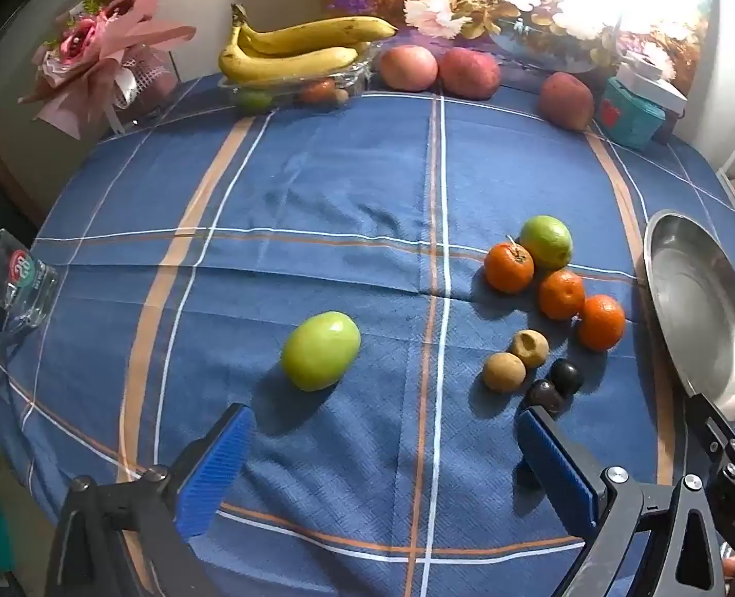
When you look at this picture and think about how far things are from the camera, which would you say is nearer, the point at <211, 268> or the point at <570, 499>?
The point at <570, 499>
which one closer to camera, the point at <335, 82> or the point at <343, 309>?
The point at <343, 309>
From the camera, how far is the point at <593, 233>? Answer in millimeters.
Around 229 mm
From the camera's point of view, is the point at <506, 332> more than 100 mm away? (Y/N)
Y
